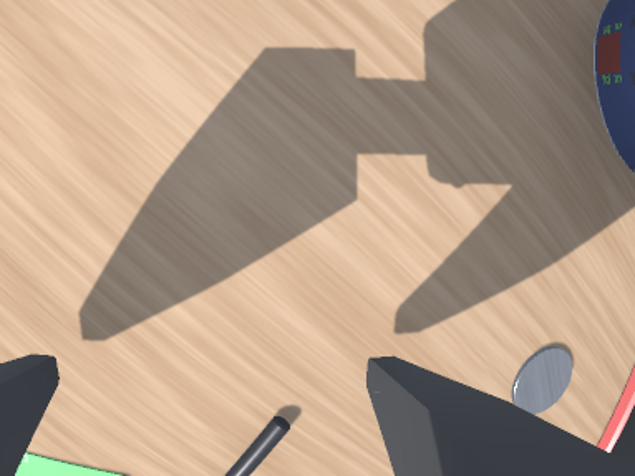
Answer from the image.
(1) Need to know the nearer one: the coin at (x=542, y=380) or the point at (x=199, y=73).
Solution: the point at (x=199, y=73)
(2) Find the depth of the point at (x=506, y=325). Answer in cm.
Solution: approximately 12.9 cm
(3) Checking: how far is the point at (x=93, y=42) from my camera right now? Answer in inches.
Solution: approximately 3.7 in
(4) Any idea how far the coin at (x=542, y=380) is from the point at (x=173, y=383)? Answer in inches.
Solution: approximately 4.6 in
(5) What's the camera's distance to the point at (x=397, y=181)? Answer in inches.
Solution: approximately 4.5 in
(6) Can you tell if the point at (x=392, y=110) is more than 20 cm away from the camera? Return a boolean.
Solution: false
